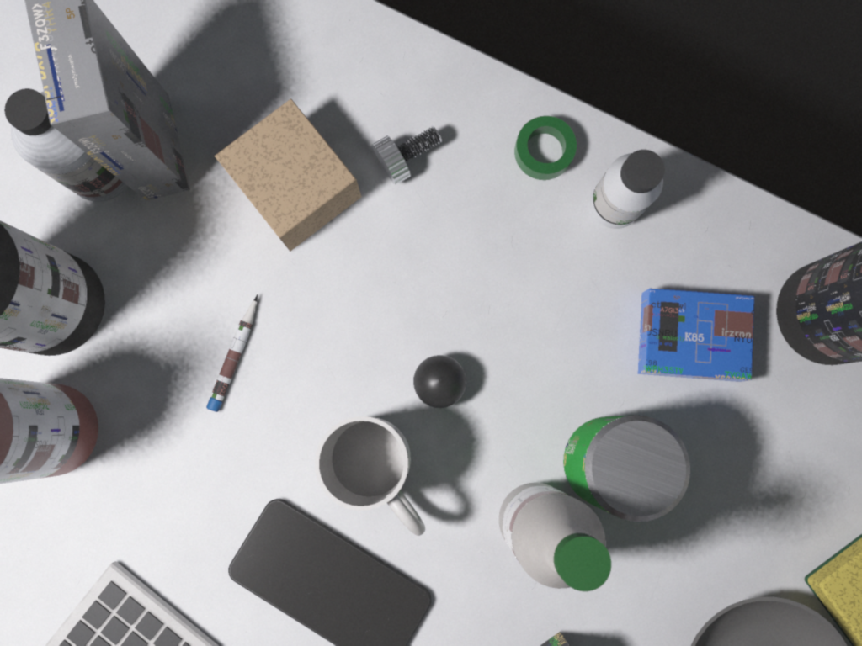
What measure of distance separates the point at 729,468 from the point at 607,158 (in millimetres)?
278

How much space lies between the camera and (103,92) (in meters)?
0.563

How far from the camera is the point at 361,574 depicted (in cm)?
70.8

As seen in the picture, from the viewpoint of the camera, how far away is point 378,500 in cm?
66.4

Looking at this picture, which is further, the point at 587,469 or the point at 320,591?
the point at 320,591

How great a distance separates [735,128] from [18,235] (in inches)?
47.25

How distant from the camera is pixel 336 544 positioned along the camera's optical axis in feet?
2.333

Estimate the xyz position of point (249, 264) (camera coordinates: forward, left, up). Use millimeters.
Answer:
(745, 153, 49)

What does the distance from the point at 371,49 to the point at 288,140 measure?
130 millimetres

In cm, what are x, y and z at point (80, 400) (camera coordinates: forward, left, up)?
(71.2, 28.2, -6.3)

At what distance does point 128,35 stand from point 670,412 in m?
0.563

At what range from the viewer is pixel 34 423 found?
0.613m

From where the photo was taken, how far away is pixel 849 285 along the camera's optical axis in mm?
611

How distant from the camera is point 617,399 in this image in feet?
2.404

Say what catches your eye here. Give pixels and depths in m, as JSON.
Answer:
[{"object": "ball", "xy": [439, 381], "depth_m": 0.691}, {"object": "bolt", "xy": [403, 152], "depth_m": 0.730}]

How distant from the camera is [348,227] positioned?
2.458 feet

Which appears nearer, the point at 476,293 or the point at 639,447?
the point at 639,447

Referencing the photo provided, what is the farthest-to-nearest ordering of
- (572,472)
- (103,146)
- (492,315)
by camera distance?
(492,315)
(572,472)
(103,146)
